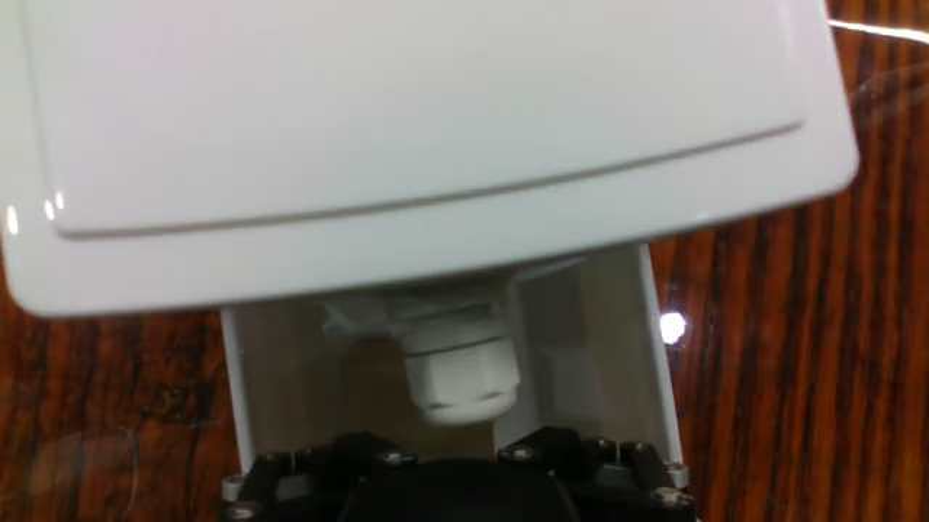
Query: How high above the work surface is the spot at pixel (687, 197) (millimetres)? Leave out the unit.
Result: 198
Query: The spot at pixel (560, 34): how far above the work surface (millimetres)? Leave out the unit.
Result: 198
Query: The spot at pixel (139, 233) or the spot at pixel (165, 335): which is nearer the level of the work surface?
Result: spot at pixel (165, 335)
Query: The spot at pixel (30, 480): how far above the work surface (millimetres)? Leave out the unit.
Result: 0
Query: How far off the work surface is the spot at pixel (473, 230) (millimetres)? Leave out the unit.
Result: 198
